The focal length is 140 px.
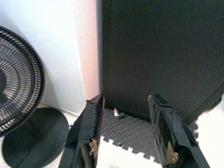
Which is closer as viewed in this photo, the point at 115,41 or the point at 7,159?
the point at 115,41

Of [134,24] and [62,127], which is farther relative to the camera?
[62,127]

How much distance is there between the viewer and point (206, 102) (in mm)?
557

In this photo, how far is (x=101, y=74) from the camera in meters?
0.67

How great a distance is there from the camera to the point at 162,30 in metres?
0.42

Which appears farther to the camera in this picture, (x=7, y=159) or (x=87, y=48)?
(x=7, y=159)

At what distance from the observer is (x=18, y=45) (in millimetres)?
448

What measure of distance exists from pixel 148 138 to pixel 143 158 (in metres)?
0.10

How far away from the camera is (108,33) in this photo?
1.625 ft

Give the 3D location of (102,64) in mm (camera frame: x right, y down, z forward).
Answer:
(-39, -76, 614)

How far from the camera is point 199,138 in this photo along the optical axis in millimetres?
781

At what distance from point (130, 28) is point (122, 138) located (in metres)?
0.55

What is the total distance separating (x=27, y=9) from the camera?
0.39 meters

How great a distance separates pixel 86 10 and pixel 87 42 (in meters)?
0.10

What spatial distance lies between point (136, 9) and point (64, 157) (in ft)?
1.41

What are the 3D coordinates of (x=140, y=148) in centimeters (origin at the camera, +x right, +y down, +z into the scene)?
(14.4, 33.9, 72.4)

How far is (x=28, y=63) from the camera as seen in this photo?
0.47 metres
